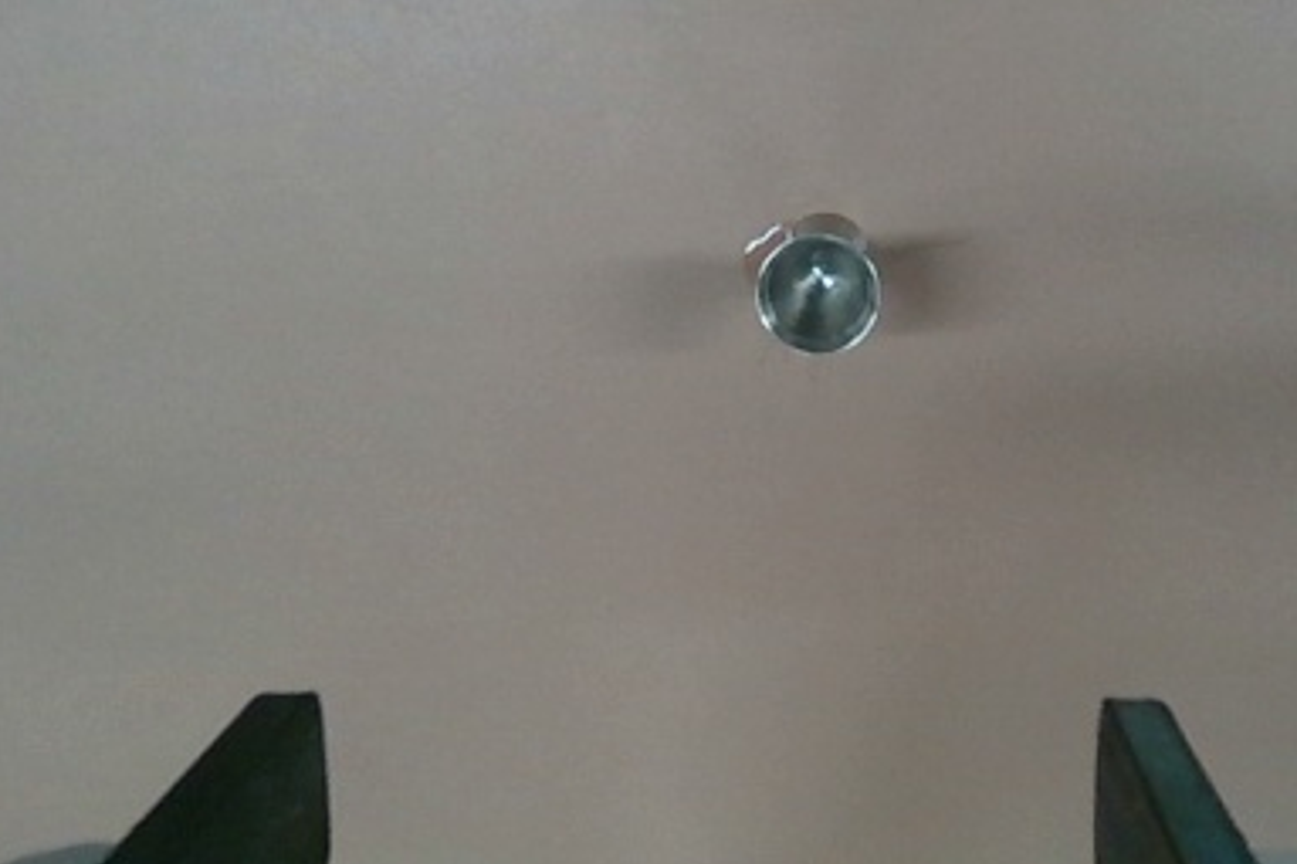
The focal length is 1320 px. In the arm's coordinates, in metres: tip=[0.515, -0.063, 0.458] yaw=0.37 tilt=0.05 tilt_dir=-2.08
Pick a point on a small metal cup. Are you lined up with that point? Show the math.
Small metal cup: pixel (817, 282)
Going straight down, the gripper lands at: (809, 305)
Offset right in the picture ≈ 0.004 m
Offset up in the picture ≈ 0.010 m
Picture right, in the arm's axes = (cos(yaw), sin(yaw)) = (cos(0.37), sin(0.37)) = (0.932, 0.362)
Picture up, in the arm's axes = (-sin(yaw), cos(yaw)) = (-0.362, 0.932)
Move = offset right × picture right + offset up × picture up = 0.004 × (0.932, 0.362) + 0.010 × (-0.362, 0.932) = (0.000, 0.011) m
Target = tip + move = (0.515, -0.063) + (0.000, 0.011) = (0.515, -0.052) m
Length of the move = √(0.000² + 0.011²) = 0.011 m
Lined up (within 0.02 m)? 0.011 < 0.02, so yes
